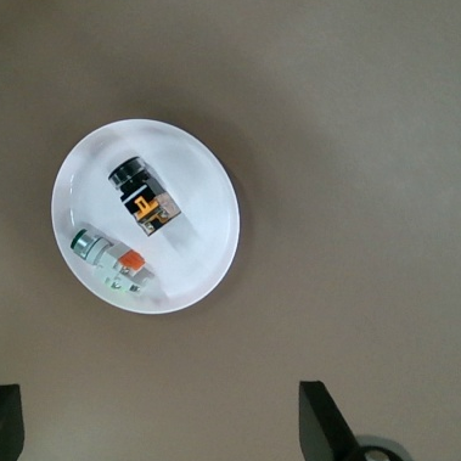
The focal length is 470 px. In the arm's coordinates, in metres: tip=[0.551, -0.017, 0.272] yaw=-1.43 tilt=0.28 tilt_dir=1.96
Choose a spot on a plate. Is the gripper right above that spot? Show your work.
Plate: pixel (190, 253)
Where the gripper would land: (260, 229)
Gap right in the picture: about -0.064 m
Gap up in the picture: about -0.023 m
Picture right, in the arm's axes = (cos(yaw), sin(yaw)) = (cos(-1.43), sin(-1.43)) = (0.140, -0.990)
Picture up, in the arm's axes = (-sin(yaw), cos(yaw)) = (0.990, 0.140)
Move = gap right * picture right + gap up * picture up = -0.064 * (0.140, -0.990) + (-0.023) * (0.990, 0.140) = (-0.032, 0.060) m
New position = tip + move = (0.551, -0.017) + (-0.032, 0.060) = (0.519, 0.043) m
Distance to move = sqrt((-0.032)^2 + 0.060^2) = 0.068 m
Lined up (within 0.02 m)? 0.068 >= 0.02, so no
